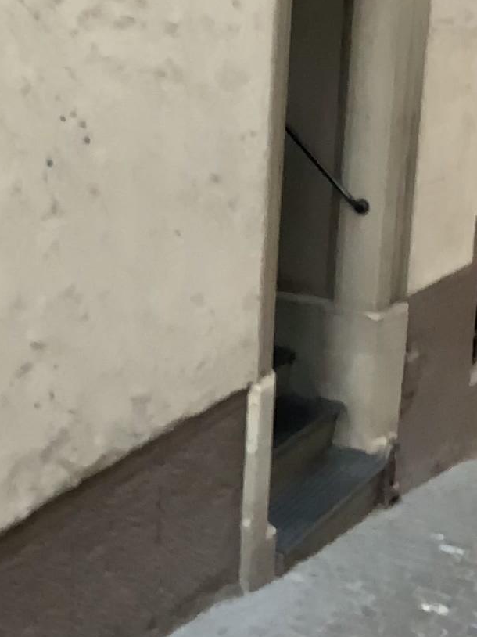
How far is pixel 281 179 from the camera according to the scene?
16.1ft

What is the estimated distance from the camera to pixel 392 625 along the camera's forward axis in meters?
3.67

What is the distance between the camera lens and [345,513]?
181 inches

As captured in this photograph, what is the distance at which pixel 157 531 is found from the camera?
135 inches

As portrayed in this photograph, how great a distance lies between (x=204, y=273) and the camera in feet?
11.3

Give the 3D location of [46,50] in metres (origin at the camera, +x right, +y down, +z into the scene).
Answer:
(-0.40, -0.55, 2.57)

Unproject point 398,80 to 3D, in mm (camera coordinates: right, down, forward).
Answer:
(613, -917, 4812)

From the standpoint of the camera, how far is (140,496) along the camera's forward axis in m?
3.30

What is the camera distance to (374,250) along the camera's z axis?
4.99 metres

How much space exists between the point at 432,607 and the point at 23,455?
1.66m

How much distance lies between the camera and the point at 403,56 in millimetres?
4792

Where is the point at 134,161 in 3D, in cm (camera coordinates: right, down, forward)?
(-25, -37, 298)

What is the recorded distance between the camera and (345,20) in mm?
4813
